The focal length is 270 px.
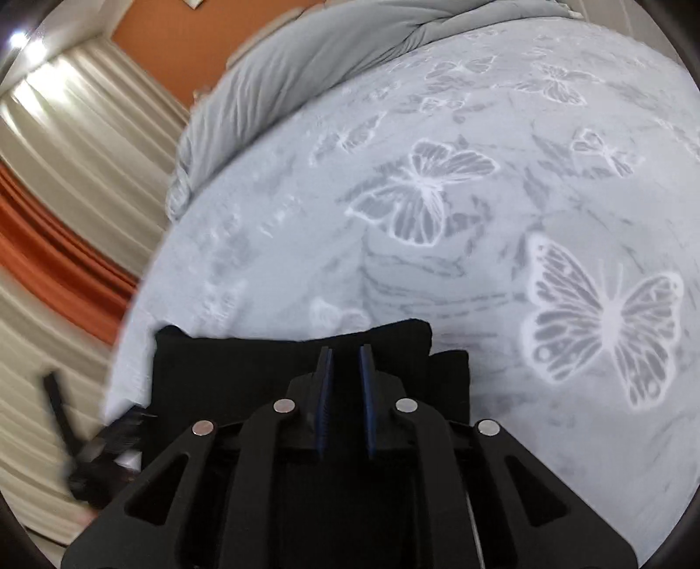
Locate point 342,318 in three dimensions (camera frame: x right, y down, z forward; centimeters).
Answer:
(-0.5, 2.4, 19.0)

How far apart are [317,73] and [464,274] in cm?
76.9

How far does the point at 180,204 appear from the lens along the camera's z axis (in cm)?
84.7

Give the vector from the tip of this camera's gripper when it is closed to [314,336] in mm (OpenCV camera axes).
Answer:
(-27, 2, 67)

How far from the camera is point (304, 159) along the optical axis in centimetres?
40.5

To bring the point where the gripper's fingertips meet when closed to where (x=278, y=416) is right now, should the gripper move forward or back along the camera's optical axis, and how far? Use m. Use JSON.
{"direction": "back", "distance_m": 0.059}

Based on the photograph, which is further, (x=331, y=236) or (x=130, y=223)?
(x=130, y=223)

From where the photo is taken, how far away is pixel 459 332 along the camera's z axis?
0.140 meters

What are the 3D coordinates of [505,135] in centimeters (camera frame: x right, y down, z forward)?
(14.7, -14.1, 19.4)

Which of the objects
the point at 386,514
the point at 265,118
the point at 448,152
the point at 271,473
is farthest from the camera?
the point at 265,118

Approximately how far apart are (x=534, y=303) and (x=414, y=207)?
124 millimetres

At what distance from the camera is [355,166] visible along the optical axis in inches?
11.74

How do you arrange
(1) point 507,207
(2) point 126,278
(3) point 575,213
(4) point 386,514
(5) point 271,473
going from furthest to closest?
(2) point 126,278
(1) point 507,207
(3) point 575,213
(4) point 386,514
(5) point 271,473

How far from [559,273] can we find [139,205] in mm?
1952

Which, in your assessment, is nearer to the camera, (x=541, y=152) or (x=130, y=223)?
(x=541, y=152)

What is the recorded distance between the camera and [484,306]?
5.44 inches

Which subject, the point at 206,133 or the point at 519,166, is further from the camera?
the point at 206,133

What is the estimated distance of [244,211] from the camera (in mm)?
430

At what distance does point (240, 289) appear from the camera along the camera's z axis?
29.4 centimetres

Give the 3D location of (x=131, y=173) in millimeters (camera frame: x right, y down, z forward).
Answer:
(-1444, -733, 1237)

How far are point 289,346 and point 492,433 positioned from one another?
15.3 cm

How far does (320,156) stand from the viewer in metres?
0.376

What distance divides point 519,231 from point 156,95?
2.638 m

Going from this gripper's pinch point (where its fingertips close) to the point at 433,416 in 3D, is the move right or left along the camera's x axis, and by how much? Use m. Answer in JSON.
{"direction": "right", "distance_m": 0.023}

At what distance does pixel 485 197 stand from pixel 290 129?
23.58 inches

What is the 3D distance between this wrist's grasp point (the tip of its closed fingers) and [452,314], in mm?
64

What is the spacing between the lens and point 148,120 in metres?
1.341
